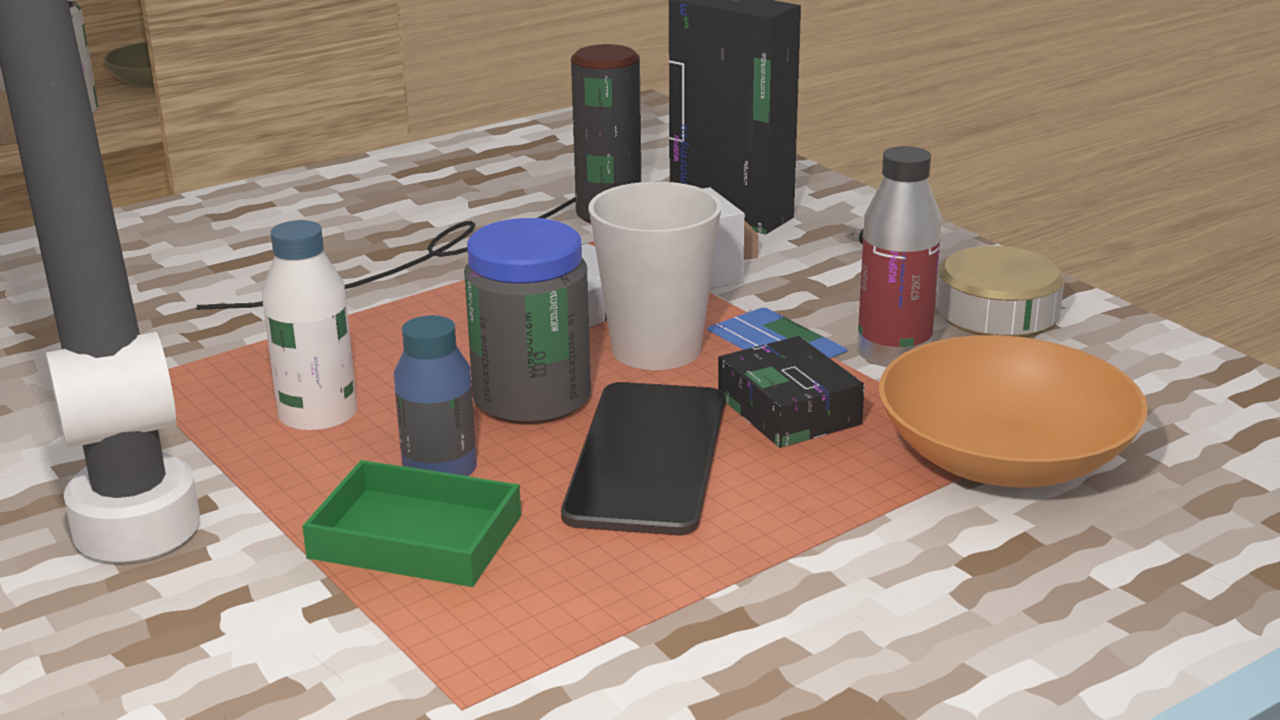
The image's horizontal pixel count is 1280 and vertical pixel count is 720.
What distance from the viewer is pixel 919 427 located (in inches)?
37.86

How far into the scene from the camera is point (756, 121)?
1218 millimetres

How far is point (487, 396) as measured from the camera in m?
0.988

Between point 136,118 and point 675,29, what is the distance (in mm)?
884

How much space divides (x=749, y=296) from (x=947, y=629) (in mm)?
400

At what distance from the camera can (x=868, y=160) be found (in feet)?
12.126

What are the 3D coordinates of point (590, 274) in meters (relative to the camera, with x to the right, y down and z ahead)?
(-0.034, -0.059, 1.121)

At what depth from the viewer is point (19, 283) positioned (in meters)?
1.192

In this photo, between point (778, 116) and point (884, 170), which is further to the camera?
point (778, 116)

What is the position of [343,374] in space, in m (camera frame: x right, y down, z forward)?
(-0.182, 0.009, 0.987)

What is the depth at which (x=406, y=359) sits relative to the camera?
0.907m

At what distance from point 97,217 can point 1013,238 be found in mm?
2666

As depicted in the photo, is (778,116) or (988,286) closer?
(988,286)

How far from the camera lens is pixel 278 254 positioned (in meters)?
0.950

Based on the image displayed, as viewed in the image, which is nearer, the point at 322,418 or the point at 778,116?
the point at 322,418

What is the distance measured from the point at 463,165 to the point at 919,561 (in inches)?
26.71

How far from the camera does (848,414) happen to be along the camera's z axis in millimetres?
977
